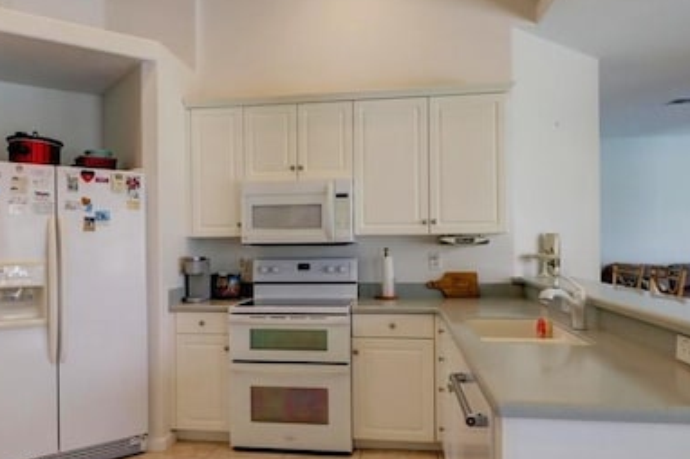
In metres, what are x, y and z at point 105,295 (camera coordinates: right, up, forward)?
(-1.42, -0.39, 2.88)

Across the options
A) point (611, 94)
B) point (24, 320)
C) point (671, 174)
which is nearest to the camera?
point (24, 320)

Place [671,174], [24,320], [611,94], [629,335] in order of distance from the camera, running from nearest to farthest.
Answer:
[629,335], [24,320], [611,94], [671,174]

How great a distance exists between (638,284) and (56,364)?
3.18 m

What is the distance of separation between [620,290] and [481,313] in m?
0.67

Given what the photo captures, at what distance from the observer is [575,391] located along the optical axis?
4.27 ft

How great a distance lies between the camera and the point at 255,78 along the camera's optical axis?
12.2ft

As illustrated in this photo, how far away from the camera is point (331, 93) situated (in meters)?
3.45

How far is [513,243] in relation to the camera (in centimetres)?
359

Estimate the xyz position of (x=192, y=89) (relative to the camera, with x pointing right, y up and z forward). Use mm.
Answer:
(-1134, 1025, 3705)

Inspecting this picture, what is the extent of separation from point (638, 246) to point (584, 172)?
4.07 metres

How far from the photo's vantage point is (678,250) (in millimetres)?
7020

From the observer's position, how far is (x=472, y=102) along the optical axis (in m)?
3.29

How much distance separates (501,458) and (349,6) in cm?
333

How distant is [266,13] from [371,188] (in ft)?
5.17

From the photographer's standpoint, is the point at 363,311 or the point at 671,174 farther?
the point at 671,174

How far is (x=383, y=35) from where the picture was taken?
12.1 ft

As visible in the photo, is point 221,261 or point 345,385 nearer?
point 345,385

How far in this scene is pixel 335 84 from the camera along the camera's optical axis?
145 inches

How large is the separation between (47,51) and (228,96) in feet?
3.88

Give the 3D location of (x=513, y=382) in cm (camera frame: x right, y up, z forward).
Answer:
(46, -42, 137)

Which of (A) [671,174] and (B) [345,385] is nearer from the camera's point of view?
(B) [345,385]

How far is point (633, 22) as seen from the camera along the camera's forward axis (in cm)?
334
